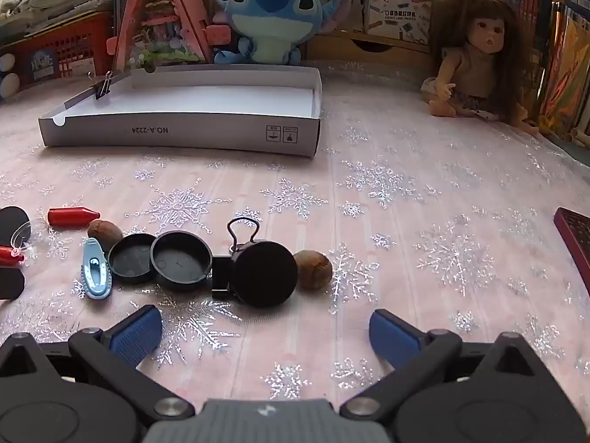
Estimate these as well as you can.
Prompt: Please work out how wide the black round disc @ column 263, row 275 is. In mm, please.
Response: Roughly 32 millimeters.

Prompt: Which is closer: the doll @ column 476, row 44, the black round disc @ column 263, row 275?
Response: The black round disc.

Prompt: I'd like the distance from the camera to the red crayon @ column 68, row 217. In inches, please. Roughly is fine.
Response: Roughly 8 inches.

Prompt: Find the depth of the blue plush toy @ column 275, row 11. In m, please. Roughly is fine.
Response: Roughly 0.39 meters.

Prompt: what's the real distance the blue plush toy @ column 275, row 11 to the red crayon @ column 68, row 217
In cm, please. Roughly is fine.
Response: Roughly 39 centimeters.

